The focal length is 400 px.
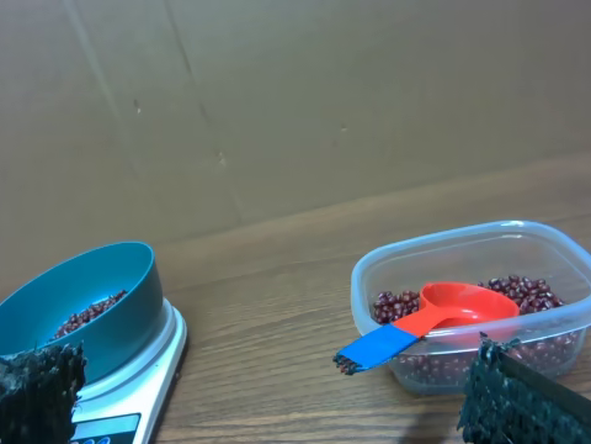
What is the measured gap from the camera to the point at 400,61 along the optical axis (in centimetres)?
54.0

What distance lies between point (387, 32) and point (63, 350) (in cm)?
54.7

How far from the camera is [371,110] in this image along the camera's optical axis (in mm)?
570

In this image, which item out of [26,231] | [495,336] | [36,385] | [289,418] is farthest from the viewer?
[26,231]

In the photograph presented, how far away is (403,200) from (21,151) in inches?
23.96

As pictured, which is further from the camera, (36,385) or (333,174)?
(333,174)

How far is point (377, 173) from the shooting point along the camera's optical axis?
23.93 inches

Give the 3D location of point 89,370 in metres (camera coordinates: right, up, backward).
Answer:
(-0.172, -0.124, -0.324)

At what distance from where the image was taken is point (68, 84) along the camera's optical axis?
0.58m

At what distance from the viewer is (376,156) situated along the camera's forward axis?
597mm

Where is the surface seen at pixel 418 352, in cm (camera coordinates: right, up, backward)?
(7.5, -7.9, -24.8)

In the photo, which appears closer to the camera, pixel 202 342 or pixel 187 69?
pixel 202 342

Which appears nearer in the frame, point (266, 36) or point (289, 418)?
point (289, 418)

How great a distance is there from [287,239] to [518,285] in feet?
1.02

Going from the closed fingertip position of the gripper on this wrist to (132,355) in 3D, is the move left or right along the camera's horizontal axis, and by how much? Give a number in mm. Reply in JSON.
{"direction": "left", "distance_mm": 141}

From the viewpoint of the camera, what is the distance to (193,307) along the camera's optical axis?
18.74 inches

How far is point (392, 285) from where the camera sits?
347 mm

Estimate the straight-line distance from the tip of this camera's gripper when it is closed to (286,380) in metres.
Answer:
0.27

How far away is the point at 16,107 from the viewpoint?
1.959ft

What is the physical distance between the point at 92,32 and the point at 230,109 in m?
0.22

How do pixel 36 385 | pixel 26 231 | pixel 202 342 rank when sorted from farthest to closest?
pixel 26 231, pixel 202 342, pixel 36 385

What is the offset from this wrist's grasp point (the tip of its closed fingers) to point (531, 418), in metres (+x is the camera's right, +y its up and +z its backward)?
(0.049, -0.002, 0.018)

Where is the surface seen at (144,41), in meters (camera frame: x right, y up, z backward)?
(-0.212, 0.253, -0.548)

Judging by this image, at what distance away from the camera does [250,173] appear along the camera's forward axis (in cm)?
62.0

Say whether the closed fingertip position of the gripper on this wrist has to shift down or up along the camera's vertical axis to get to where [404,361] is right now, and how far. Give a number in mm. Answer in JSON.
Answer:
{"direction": "down", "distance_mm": 58}

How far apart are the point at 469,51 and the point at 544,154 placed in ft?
0.61

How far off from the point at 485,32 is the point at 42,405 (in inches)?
23.63
